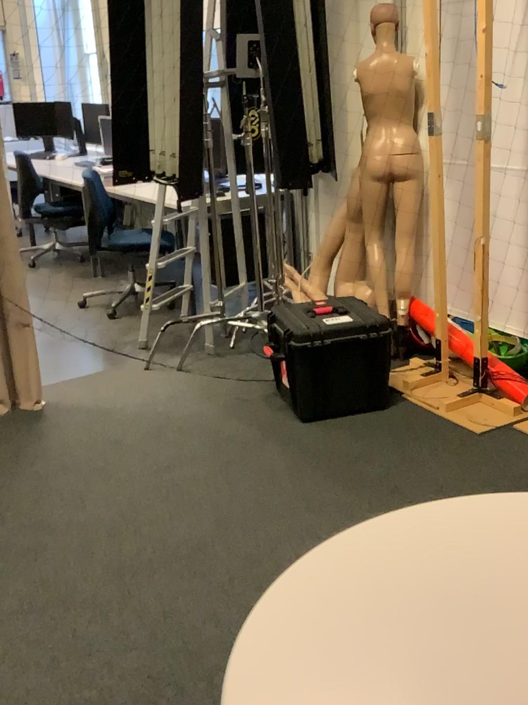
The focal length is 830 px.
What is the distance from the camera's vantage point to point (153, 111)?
4058mm

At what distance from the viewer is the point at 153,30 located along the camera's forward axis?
154 inches

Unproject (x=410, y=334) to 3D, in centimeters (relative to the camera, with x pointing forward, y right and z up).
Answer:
(420, 74, 9)

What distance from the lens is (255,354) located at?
4.59 metres

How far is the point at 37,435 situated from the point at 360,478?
4.84ft

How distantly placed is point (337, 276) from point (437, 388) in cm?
97

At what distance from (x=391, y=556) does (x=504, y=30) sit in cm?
292

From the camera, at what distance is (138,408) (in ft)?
13.0

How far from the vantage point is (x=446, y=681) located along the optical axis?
3.62 feet

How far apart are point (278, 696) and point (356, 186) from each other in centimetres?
350

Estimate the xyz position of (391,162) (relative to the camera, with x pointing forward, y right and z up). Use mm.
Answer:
(4103, 637, 946)

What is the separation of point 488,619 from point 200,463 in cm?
224

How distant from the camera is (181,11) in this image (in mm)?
3946

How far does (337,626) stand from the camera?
4.01 ft

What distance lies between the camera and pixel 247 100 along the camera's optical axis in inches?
181

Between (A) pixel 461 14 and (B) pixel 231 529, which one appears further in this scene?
(A) pixel 461 14

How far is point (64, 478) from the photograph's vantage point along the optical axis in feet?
10.8

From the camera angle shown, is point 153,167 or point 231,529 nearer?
point 231,529

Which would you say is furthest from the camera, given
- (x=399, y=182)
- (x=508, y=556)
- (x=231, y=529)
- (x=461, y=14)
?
(x=399, y=182)

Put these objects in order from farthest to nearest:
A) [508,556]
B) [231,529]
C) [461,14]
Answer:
1. [461,14]
2. [231,529]
3. [508,556]

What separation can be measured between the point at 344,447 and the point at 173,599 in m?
1.16

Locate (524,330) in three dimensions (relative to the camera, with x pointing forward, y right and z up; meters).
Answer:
(3.98, 1.25, 0.11)
